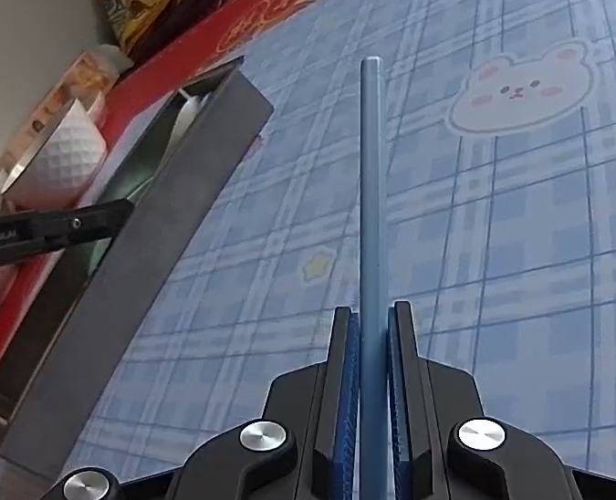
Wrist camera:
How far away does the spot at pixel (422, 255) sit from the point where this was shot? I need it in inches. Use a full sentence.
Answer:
The spot at pixel (422, 255) sits 7.6 in from the camera.
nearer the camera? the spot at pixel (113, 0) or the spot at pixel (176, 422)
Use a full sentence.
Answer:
Comparing the spot at pixel (113, 0) with the spot at pixel (176, 422), the nearer to the camera is the spot at pixel (176, 422).
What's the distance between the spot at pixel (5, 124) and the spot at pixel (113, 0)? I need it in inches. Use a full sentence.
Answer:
As the crow flies, the spot at pixel (5, 124) to the spot at pixel (113, 0) is 14.6 in.
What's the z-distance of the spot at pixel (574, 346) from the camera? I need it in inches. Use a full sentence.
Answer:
By my estimate, the spot at pixel (574, 346) is 5.2 in from the camera.
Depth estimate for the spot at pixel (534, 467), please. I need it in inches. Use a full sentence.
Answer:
The picture puts the spot at pixel (534, 467) at a depth of 2.8 in.
